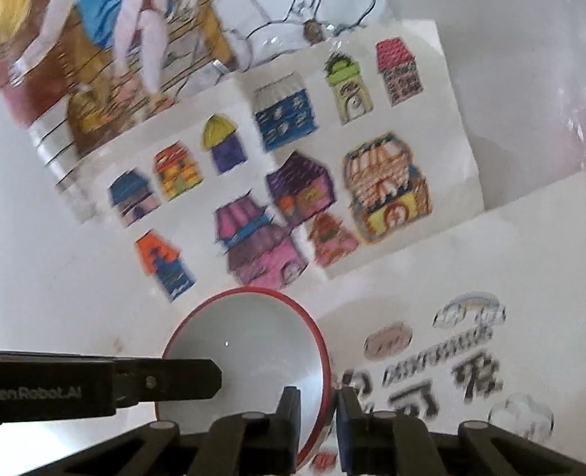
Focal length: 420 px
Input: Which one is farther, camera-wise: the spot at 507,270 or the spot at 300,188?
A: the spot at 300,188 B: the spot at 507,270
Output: A: the spot at 300,188
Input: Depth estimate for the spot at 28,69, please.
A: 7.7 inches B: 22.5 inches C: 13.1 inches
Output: C: 13.1 inches
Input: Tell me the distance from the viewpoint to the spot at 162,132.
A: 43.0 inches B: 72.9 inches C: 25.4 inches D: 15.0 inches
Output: D: 15.0 inches
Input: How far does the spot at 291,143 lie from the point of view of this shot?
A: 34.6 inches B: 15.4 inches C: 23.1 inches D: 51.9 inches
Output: B: 15.4 inches
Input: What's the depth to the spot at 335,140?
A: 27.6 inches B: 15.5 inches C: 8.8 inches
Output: B: 15.5 inches
